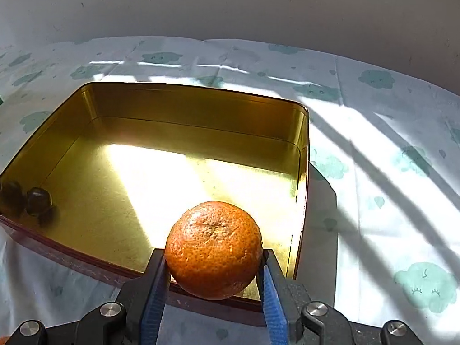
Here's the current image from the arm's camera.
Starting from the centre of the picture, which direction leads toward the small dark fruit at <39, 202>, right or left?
left
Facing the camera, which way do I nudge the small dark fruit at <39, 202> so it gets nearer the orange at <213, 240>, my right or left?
left
